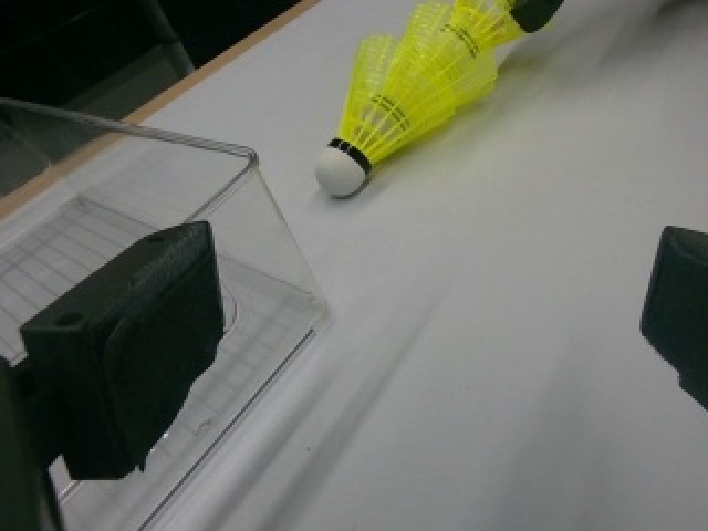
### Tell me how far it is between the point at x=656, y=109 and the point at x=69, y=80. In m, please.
1.806

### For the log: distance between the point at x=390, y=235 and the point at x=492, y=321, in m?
0.073

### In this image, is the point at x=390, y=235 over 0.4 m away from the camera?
Nope.

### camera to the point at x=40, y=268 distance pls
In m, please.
0.306

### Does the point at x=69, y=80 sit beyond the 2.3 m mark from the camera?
Nope.

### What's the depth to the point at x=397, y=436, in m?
0.160

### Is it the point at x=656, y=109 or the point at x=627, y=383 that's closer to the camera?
point at x=627, y=383

